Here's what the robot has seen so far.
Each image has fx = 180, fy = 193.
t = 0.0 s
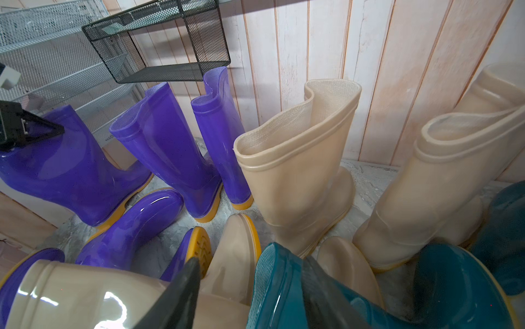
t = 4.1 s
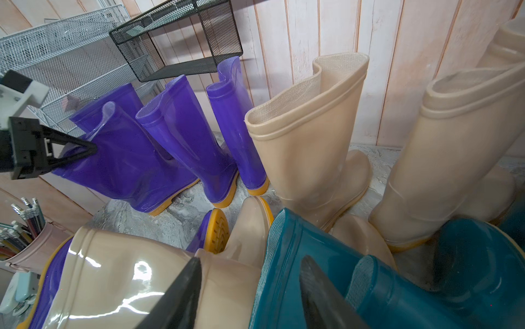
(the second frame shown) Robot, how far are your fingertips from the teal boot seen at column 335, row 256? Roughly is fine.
12 cm

